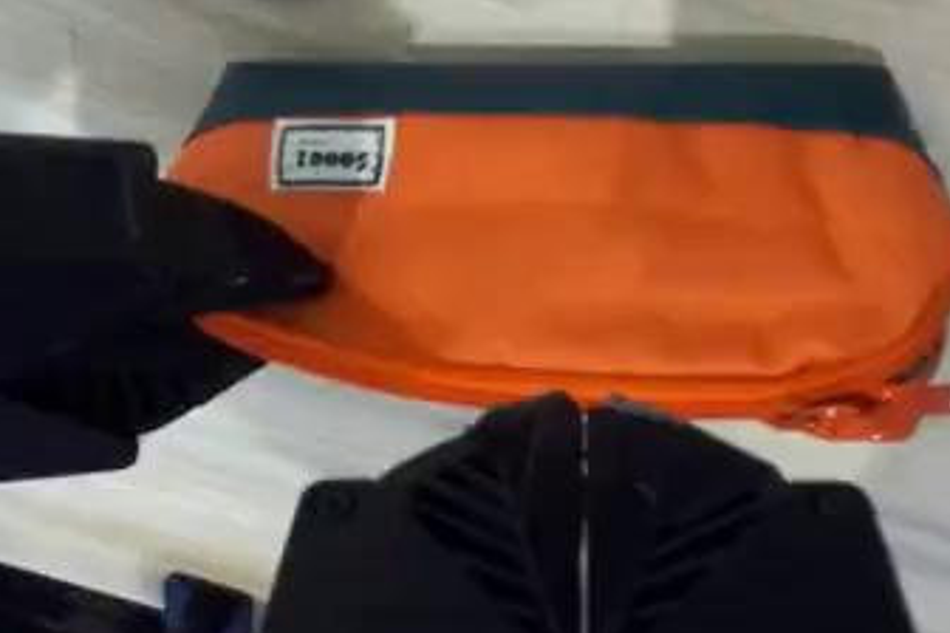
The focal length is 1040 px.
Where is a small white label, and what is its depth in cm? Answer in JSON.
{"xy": [329, 154], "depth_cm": 28.9}
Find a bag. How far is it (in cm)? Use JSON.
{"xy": [657, 235], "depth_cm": 26.4}
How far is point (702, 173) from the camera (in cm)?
27.0
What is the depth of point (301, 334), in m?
0.27
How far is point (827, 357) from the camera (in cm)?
25.1
